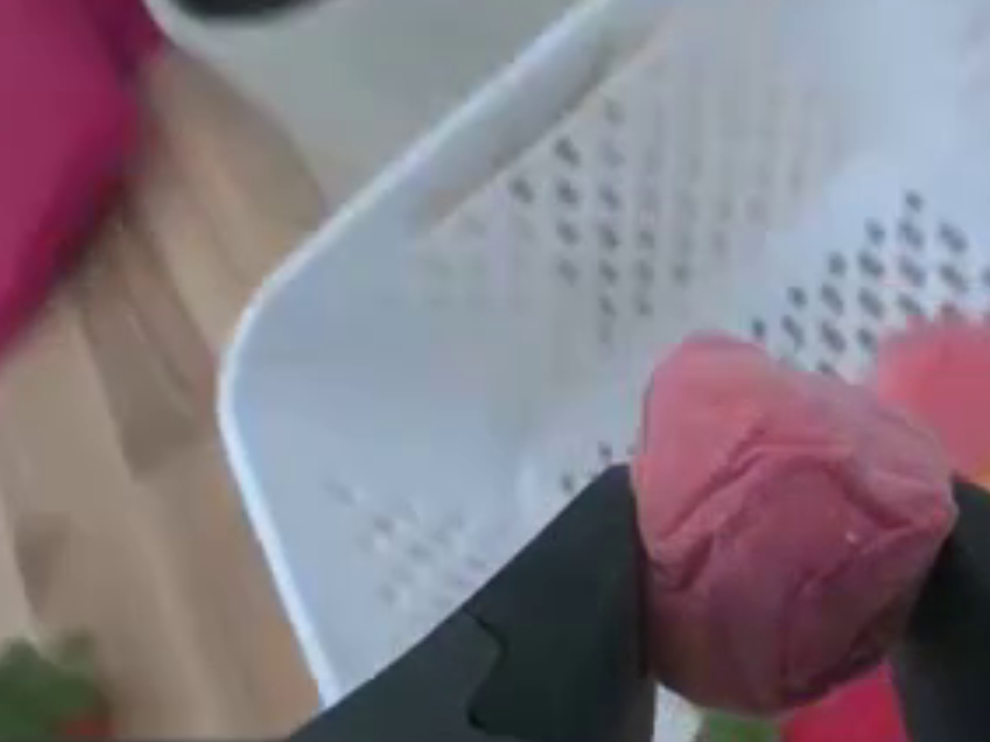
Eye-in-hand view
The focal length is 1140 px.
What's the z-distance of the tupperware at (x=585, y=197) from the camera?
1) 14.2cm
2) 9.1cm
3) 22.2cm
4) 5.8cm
3
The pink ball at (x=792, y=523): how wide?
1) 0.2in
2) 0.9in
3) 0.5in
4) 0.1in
2
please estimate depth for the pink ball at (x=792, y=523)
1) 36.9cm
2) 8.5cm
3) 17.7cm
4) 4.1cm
2
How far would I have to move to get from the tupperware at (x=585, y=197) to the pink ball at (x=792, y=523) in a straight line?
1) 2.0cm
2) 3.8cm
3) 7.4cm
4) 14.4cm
4
